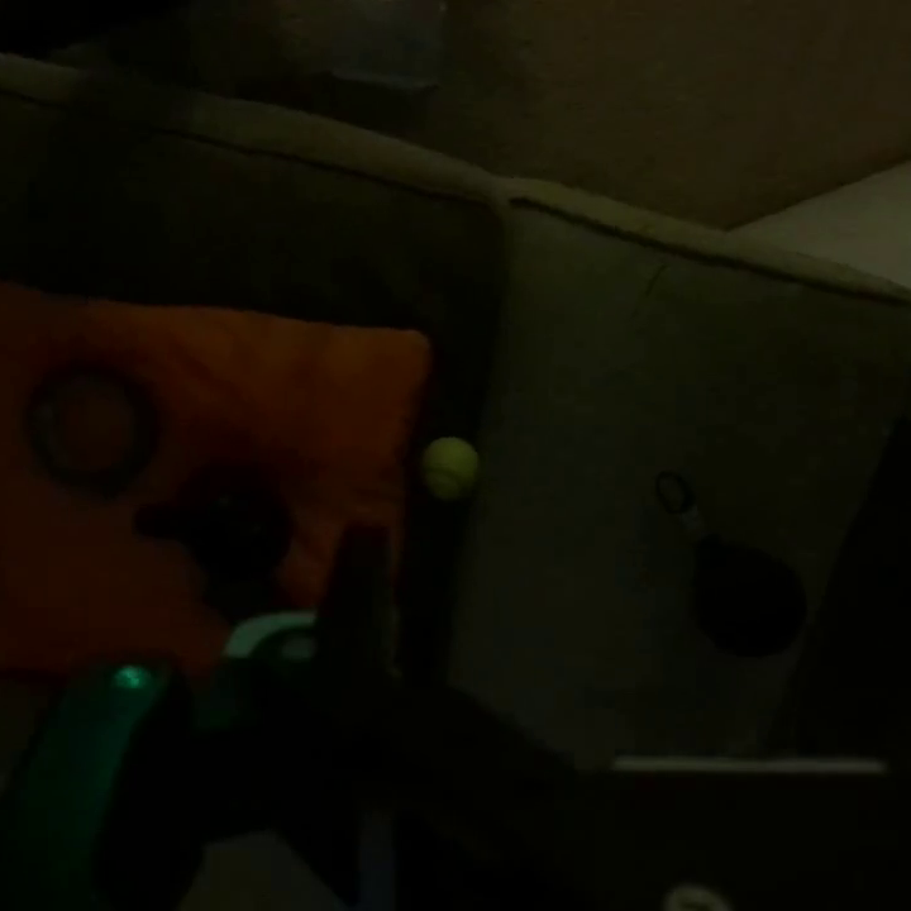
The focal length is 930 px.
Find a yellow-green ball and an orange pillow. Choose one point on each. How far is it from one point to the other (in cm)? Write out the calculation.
Yellow-green ball: at (449, 463), depth ≈ 86.2 cm
Orange pillow: at (281, 396), depth ≈ 81.7 cm
Gap in the image plane ≈ 15.9 cm
Depth gap = 86.2 - 81.7 = 4.5 cm
Distance = √(gap in the image plane² + depth gap²) = √(15.9² + 4.5²) = 16.5 cm
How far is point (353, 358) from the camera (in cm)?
84.2
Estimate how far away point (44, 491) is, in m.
0.821
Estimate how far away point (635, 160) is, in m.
1.069
